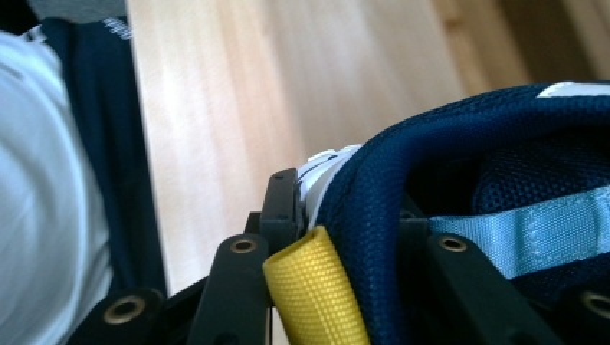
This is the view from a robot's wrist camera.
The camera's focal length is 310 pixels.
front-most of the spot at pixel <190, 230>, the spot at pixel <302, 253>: spot at pixel <302, 253>
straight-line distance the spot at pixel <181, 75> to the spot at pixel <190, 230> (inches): 5.7
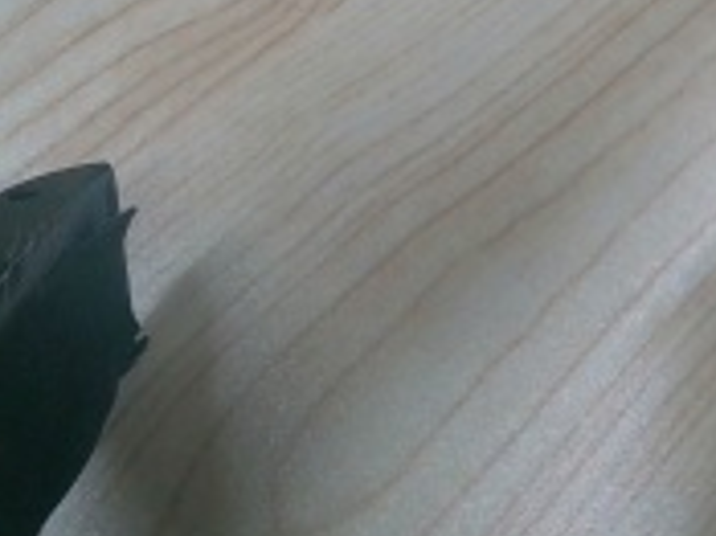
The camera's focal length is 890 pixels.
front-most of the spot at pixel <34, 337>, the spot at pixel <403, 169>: spot at pixel <34, 337>
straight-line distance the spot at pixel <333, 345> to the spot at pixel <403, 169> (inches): 1.0
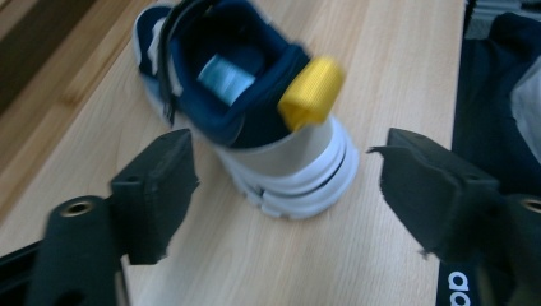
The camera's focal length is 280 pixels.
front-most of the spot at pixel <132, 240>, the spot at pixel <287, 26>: spot at pixel <132, 240>
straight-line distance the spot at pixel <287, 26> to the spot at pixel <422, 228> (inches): 9.3
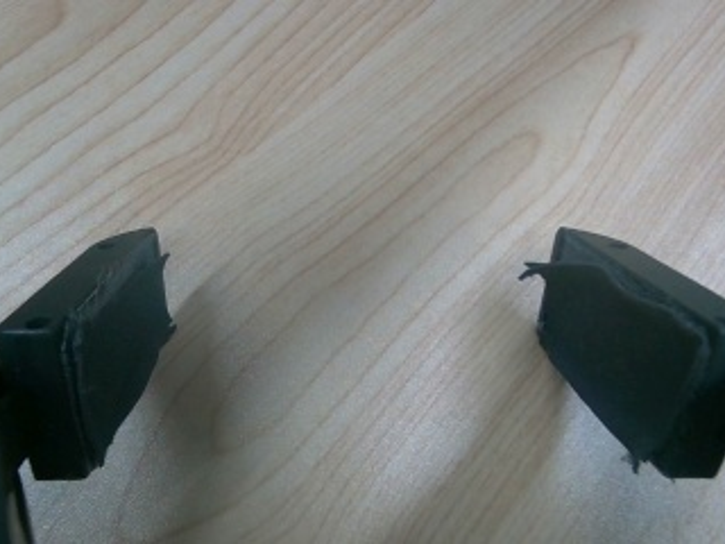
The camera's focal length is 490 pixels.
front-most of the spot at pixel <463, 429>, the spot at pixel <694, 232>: spot at pixel <463, 429>
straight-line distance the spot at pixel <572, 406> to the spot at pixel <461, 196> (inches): 2.1
